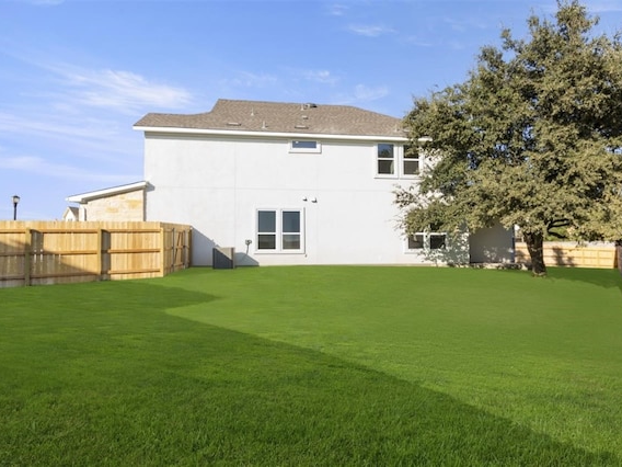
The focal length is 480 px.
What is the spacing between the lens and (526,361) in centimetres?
581

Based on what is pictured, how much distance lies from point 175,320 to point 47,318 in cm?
236

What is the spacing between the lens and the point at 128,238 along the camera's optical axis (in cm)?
1684

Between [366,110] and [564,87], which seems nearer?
[564,87]

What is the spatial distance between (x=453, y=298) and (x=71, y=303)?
30.3ft

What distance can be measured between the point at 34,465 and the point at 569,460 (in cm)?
330

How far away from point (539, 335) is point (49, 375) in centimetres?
700

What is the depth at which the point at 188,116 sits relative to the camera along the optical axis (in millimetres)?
22044

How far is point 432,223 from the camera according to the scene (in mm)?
20925

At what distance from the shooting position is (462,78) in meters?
19.8

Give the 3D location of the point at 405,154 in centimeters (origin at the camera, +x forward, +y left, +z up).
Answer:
(2305, -455, 381)

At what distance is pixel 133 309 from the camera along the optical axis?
984cm

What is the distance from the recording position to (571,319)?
9722 millimetres

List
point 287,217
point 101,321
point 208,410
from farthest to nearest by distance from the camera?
point 287,217, point 101,321, point 208,410

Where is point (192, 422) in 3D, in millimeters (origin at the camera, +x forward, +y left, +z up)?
(3530, 872, -1387)

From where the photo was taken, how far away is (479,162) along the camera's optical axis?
20.1 metres

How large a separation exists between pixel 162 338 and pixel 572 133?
1612 centimetres

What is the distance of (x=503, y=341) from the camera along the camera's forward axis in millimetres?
7232

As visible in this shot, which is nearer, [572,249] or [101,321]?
[101,321]

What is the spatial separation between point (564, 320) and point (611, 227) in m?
7.88

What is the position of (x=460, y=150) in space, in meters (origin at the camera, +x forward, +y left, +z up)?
(20.03, -6.24, 3.45)

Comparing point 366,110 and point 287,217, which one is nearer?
point 287,217

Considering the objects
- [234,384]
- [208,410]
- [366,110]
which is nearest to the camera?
[208,410]
